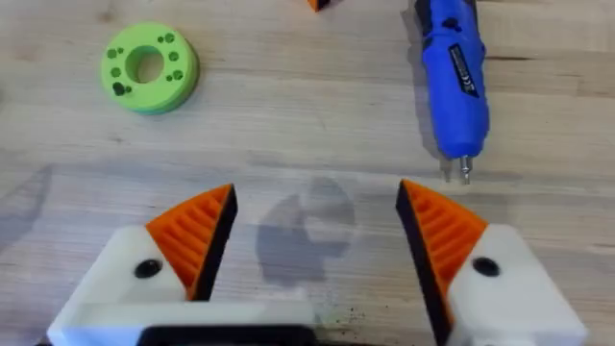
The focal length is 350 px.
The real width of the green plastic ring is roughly 3.5 in.
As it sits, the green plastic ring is 0.9 in tall.
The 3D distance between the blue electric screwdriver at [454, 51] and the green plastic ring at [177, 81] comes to 10.0 in.
